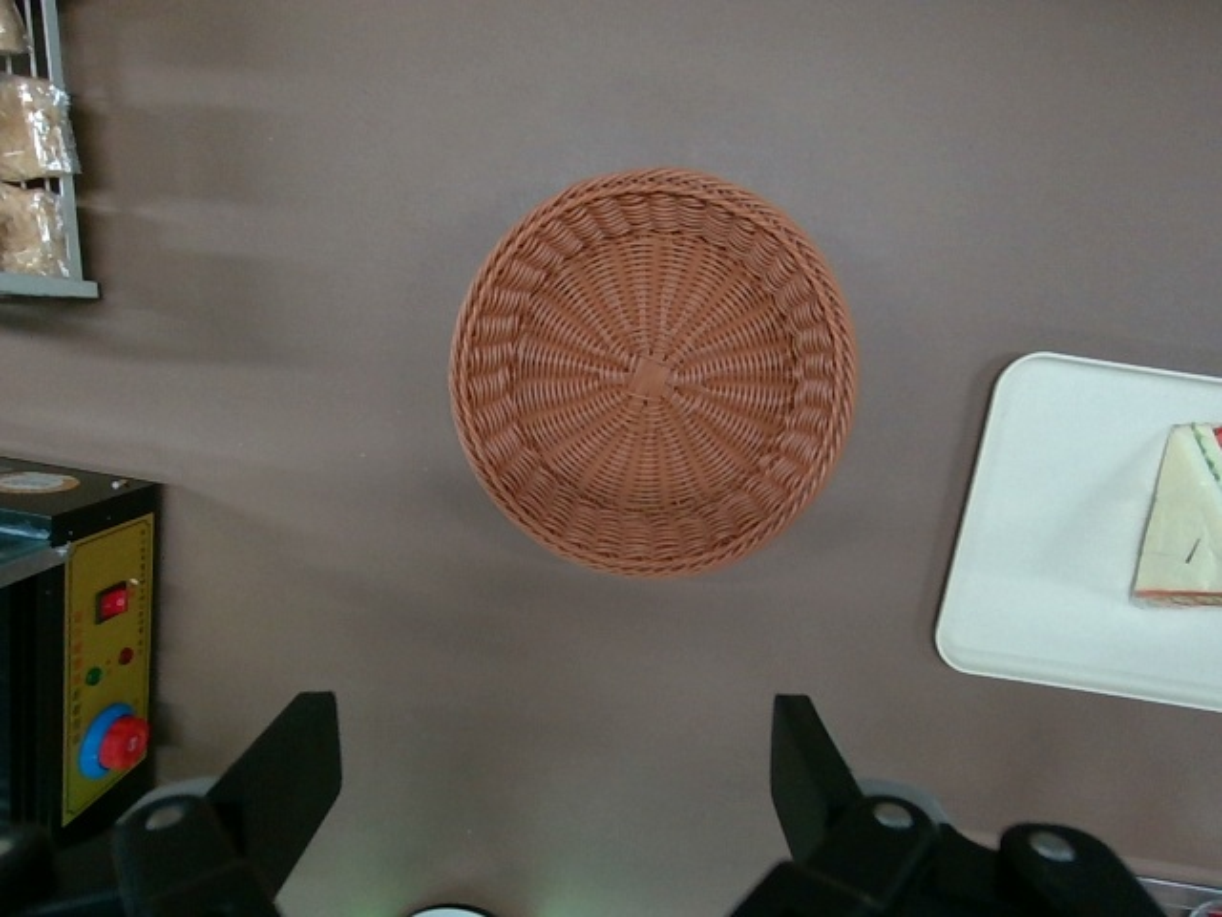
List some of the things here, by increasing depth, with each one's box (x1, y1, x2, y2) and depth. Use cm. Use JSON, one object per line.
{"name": "black and yellow machine", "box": [0, 458, 160, 844], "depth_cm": 49.8}
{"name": "gray metal rack", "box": [0, 0, 99, 300], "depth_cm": 51.2}
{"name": "brown wicker basket", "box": [451, 170, 855, 577], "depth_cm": 57.1}
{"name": "clear plastic wrapped food", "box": [1134, 422, 1222, 606], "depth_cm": 58.9}
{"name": "white tray", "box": [936, 353, 1222, 711], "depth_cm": 60.0}

